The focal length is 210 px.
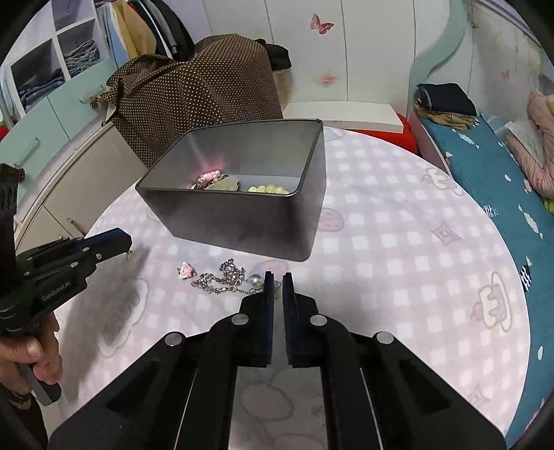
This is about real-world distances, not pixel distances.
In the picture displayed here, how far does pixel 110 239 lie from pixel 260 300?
0.145 meters

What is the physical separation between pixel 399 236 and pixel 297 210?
0.317 ft

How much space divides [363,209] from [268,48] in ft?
3.260

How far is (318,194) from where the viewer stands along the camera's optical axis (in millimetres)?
162

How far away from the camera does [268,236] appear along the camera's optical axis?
0.471ft

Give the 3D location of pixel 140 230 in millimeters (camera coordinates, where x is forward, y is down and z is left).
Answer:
(220, 6, 165)

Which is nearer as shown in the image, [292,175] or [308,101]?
[292,175]

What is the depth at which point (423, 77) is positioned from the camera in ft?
2.454

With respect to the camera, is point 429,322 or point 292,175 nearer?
point 429,322

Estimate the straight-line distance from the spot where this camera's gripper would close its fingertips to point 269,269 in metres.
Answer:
0.032

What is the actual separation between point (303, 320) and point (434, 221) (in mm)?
156

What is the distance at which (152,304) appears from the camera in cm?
15.6

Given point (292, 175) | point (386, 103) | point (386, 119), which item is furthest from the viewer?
point (386, 103)

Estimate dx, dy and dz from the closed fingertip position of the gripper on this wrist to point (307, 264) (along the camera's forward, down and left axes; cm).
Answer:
(2.8, -0.8, -2.1)

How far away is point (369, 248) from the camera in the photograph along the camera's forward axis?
0.504 ft

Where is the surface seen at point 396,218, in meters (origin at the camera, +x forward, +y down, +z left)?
(0.165, -0.006, -0.103)

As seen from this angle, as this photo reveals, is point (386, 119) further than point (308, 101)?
No

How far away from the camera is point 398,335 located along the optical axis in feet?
0.358

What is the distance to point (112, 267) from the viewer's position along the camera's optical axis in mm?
193

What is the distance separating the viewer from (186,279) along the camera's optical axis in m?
0.167

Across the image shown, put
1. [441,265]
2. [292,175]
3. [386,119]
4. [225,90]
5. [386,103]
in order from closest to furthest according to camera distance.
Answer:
[441,265], [292,175], [225,90], [386,119], [386,103]

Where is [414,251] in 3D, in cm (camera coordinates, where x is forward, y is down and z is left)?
(14.2, 2.1, -10.8)

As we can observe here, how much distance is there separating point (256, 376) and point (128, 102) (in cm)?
87.9

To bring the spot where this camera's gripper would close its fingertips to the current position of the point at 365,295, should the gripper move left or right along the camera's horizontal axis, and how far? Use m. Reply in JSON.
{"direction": "right", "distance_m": 0.060}

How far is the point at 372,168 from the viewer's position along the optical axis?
0.684 feet

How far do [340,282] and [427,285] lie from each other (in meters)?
0.068

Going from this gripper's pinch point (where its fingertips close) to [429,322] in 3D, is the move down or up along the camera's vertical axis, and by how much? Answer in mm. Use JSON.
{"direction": "down", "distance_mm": 30}
